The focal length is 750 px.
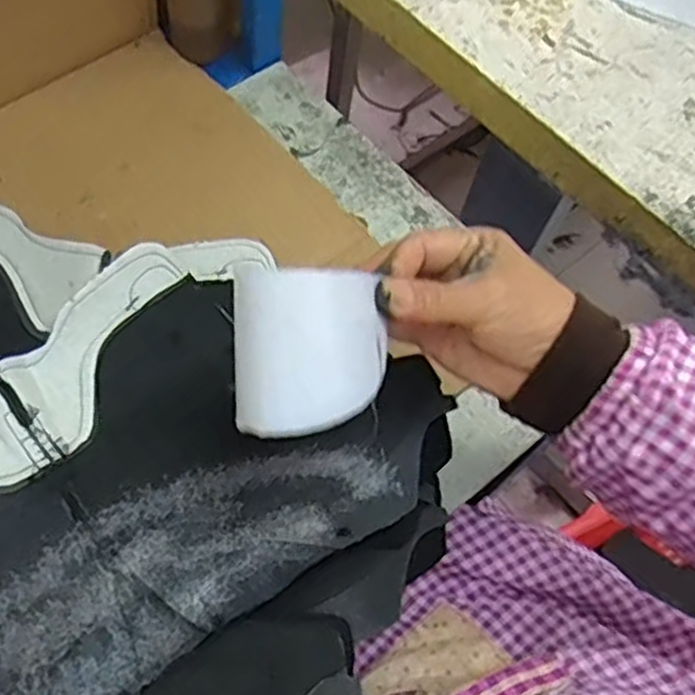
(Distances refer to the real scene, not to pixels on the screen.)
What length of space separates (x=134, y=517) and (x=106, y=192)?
274 mm

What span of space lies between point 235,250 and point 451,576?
0.26 m

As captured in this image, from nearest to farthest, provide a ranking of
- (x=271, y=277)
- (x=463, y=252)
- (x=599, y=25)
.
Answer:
1. (x=271, y=277)
2. (x=463, y=252)
3. (x=599, y=25)

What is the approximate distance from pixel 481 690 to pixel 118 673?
0.21 meters

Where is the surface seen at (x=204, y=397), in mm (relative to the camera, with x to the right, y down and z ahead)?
(-79, 28, 404)

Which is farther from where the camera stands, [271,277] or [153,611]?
[153,611]

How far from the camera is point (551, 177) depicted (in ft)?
1.80

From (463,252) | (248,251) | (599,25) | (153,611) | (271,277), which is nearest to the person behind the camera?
(271,277)

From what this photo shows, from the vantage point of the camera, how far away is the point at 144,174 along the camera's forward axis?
54.7 centimetres

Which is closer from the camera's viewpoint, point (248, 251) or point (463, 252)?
point (463, 252)

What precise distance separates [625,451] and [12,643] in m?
0.30

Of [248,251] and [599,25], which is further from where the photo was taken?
[599,25]

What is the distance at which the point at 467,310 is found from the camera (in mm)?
364

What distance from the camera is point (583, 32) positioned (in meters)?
0.58

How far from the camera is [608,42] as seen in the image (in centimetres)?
57.7

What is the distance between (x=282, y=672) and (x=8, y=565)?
14.1 cm

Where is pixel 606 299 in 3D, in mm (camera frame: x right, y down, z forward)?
(183, -33, 555)

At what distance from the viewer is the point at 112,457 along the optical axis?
37.1 cm

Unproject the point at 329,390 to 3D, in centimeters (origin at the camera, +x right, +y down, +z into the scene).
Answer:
(-0.8, 1.9, 32.4)

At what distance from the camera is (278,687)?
1.134 ft

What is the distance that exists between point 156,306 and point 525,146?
293mm

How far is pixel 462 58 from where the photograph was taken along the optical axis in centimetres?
55.5

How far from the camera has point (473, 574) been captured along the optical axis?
488mm
